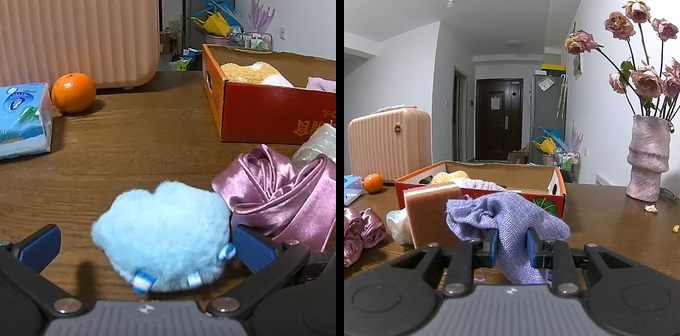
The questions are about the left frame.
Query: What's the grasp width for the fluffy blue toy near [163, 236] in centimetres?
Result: 7.6
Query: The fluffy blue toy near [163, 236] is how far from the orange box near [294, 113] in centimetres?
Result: 21.3
